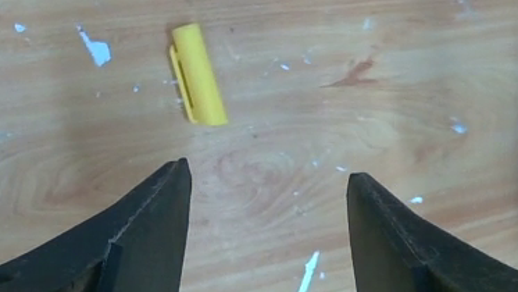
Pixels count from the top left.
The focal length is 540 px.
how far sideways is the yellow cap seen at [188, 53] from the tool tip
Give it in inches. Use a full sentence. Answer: To line the gripper up with the yellow cap seen at [188, 53], it needs to move 1.3 in to the left.
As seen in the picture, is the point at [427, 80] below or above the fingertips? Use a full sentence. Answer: The point at [427, 80] appears above the fingertips in the picture.
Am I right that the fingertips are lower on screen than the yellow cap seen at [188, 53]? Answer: Yes.
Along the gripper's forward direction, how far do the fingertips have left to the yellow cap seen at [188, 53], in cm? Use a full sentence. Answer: The gripper's remaining advance to be level with the yellow cap seen at [188, 53] is 7.3 cm.
